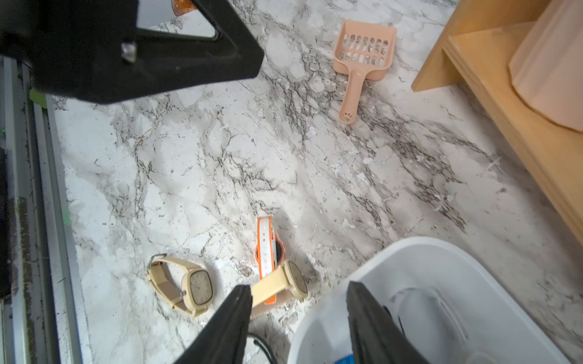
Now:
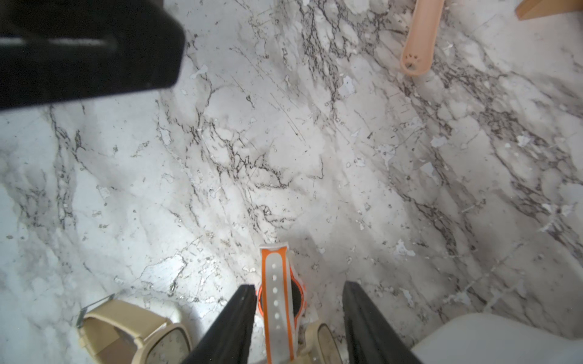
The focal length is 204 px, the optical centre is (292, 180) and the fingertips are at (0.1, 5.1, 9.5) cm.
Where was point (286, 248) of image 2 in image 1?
[272, 217]
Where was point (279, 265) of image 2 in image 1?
[267, 226]
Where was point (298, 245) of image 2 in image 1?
[281, 223]
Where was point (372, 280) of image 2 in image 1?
[327, 243]
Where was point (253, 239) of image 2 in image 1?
[253, 220]
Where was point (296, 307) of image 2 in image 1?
[278, 256]
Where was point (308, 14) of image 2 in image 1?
[288, 94]
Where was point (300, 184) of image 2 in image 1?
[282, 188]
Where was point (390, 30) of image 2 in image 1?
[337, 100]
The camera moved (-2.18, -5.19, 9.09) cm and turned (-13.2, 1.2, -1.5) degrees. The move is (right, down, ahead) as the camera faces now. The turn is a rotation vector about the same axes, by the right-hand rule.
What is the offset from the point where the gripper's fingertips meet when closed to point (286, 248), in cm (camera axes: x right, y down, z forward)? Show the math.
Match in image 1: (272, 217)
Lens distortion: small
With the camera's turn undone = (272, 217) rotated by (13.2, -1.2, 1.5) degrees = (268, 169)
Parallax in y = 169 - 248 = -79 px
Pixels from centre = 169 - 180 = -11 px
Depth = (focal length * move down - pixels from centre * move ahead) / parallax = (204 * (-5.19) - (-11) * 9.09) / (-79) = (-1058.76 - (-99.99)) / (-79) = -958.77 / (-79) = 12.1 cm
Right of the camera: about -0.4 cm
Down from the camera: about 3.8 cm
From the fingertips = (right, down, depth) - fingertips = (-0.4, 3.8, 12.1) - (0.1, 5.1, 9.5) = (-0.5, -1.3, 2.6) cm
Between the fingers? no
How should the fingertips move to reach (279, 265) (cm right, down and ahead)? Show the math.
Match in image 1: (267, 226)
Lens distortion: small
With the camera's turn undone = (267, 226) rotated by (13.2, -1.2, 1.5) degrees = (263, 178)
Parallax in y = 178 - 265 = -87 px
Pixels from centre = 178 - 180 = -2 px
Depth = (focal length * move down - pixels from centre * move ahead) / parallax = (204 * (-5.19) - (-2) * 9.09) / (-87) = (-1058.76 - (-18.18)) / (-87) = -1040.58 / (-87) = 12.0 cm
Right of the camera: about -0.8 cm
Down from the camera: about 4.7 cm
From the fingertips = (right, down, depth) - fingertips = (-0.8, 4.7, 12.0) - (0.1, 5.1, 9.5) = (-0.9, -0.4, 2.5) cm
Between the fingers? no
